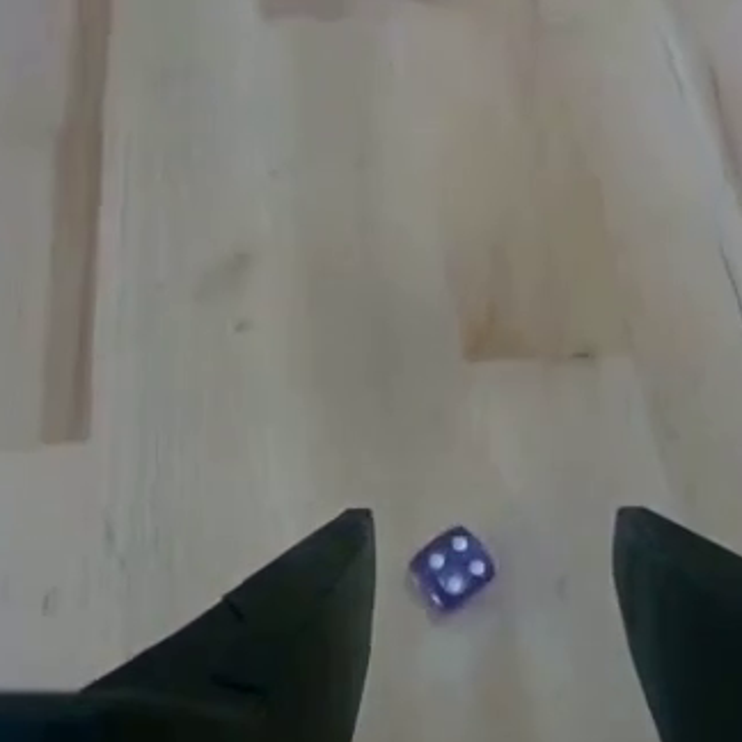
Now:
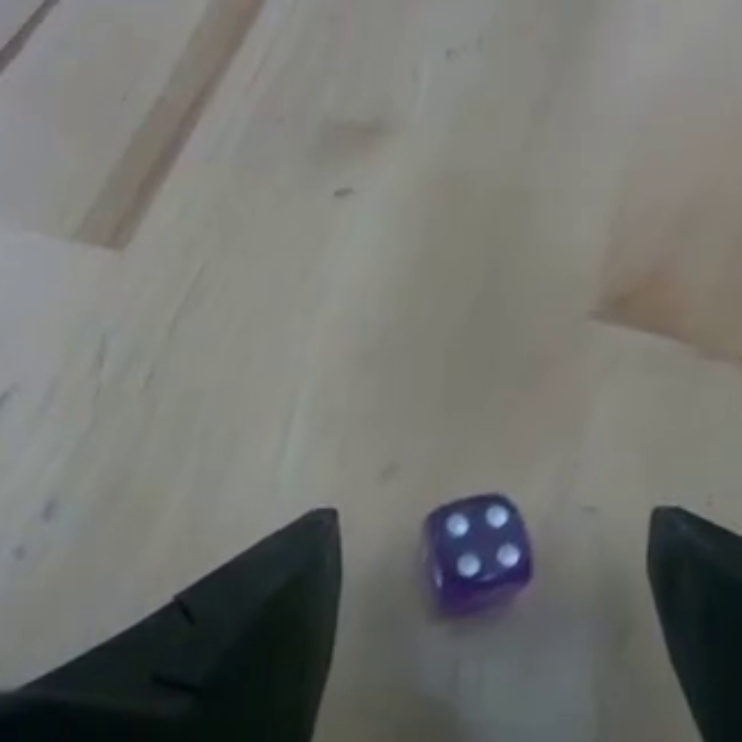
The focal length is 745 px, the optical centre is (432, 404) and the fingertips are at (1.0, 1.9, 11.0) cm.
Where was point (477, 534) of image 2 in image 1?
[452, 561]
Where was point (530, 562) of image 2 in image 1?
[492, 567]
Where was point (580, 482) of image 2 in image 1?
[505, 493]
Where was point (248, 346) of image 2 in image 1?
[223, 477]
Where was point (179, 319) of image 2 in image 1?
[160, 476]
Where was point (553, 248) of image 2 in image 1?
[414, 312]
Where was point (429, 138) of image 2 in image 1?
[286, 251]
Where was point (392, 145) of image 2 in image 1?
[260, 267]
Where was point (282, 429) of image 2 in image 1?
[278, 531]
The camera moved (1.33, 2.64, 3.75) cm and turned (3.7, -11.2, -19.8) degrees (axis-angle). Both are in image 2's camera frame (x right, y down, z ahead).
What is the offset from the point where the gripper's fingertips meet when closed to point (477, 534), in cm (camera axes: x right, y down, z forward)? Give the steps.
Same point in image 1: (452, 561)
Lens distortion: small
With the camera's turn undone = (452, 561) rotated by (-3.7, 11.2, 19.8) degrees = (533, 637)
Parallax in y = 637 - 534 = 103 px
Pixels from centre = 637 - 404 = 233 px
Depth = (focal length × move down - pixels from centre × move ahead) / parallax = (745 × 2.64 - 233 × 3.75) / 103 = (1966.8 - 873.75) / 103 = 1093.05 / 103 = 10.6 cm
Right of the camera = (x - centre x) × depth / focal length = (477 - 432) × 10.6 / 745 = 0.6 cm
Down from the camera = (y - centre y) × depth / focal length = (534 - 404) × 10.6 / 745 = 1.8 cm
From the fingertips = (right, down, depth) - fingertips = (0.6, 1.8, 10.6) - (1.0, 1.9, 11.0) = (-0.4, -0.1, -0.4) cm
Between the fingers? yes
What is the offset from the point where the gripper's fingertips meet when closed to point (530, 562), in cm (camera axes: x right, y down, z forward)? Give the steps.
Same point in image 1: (492, 567)
Lens distortion: small
With the camera's turn undone = (492, 567) rotated by (-3.7, 11.2, 19.8) degrees = (571, 660)
Parallax in y = 660 - 562 = 98 px
Pixels from centre = 660 - 404 = 256 px
Depth = (focal length × move down - pixels from centre × move ahead) / parallax = (745 × 2.64 - 256 × 3.75) / 98 = (1966.8 - 960) / 98 = 1006.8 / 98 = 10.3 cm
Right of the camera = (x - centre x) × depth / focal length = (530 - 432) × 10.3 / 745 = 1.4 cm
Down from the camera = (y - centre y) × depth / focal length = (562 - 404) × 10.3 / 745 = 2.2 cm
From the fingertips = (right, down, depth) - fingertips = (1.4, 2.2, 10.3) - (1.0, 1.9, 11.0) = (0.4, 0.3, -0.7) cm
Between the fingers? yes
